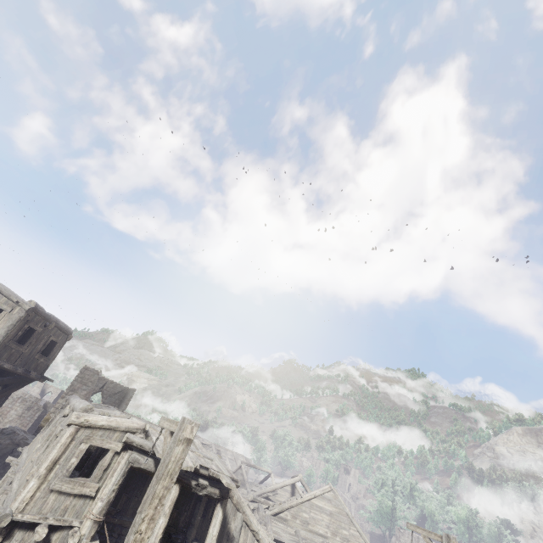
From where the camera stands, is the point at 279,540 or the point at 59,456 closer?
the point at 59,456

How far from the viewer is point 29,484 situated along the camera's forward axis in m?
8.16

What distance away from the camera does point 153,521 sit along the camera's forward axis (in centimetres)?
424

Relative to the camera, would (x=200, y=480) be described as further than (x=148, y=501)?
Yes

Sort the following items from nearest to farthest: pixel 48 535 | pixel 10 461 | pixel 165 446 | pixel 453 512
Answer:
1. pixel 165 446
2. pixel 48 535
3. pixel 10 461
4. pixel 453 512

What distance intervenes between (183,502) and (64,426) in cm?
632

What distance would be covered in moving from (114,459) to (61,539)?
7.16ft

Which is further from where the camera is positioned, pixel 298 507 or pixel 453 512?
pixel 453 512

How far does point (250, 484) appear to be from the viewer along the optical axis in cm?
3634

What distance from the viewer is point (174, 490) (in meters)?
10.2

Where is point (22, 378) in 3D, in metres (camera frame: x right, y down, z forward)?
(-14.50, 6.25, 15.81)

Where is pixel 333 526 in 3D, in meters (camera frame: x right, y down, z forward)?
(4.40, 18.24, 19.42)

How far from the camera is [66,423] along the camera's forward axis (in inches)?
363

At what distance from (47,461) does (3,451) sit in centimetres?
1694

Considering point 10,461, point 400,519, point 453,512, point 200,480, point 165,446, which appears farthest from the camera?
point 453,512

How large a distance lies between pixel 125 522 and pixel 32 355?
415 inches

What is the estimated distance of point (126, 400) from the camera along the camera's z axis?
29.5 metres

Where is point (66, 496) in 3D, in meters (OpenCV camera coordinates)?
(-6.49, 7.13, 8.59)

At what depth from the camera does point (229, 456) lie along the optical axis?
49719 mm

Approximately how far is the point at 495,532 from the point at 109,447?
95.3 m

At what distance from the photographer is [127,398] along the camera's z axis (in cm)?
2966

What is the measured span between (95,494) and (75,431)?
215 centimetres

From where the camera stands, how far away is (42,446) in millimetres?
10680
